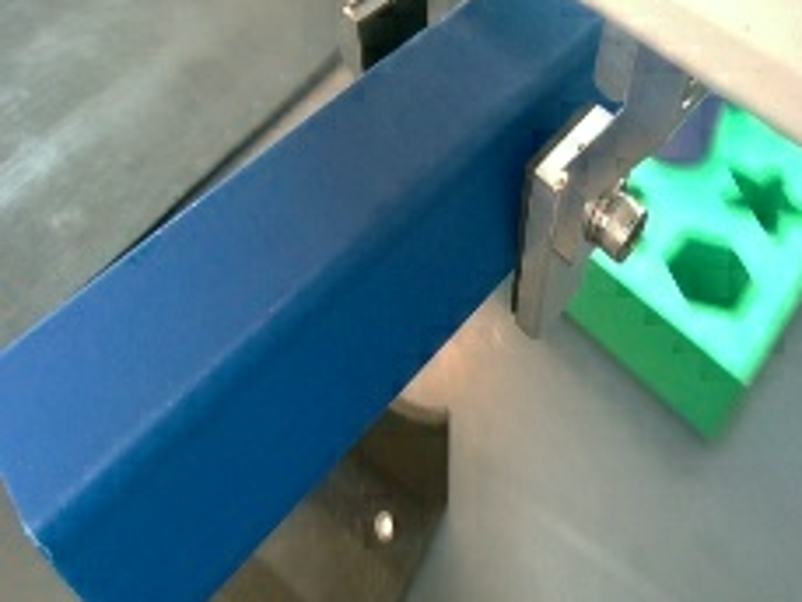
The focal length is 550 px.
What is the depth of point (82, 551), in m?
0.076
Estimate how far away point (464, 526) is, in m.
0.310
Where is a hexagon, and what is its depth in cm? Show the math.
Pixel: (705, 271)
Endpoints: (670, 263), (748, 282)
Apparent size = √((748 − 670)² + (282 − 263)²) = 80 px
Physical size ≈ 4.8 cm
Depth = focal length × physical size ÷ apparent size = 550 × 4.8 ÷ 80 = 33.0 cm
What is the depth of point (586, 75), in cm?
12.3
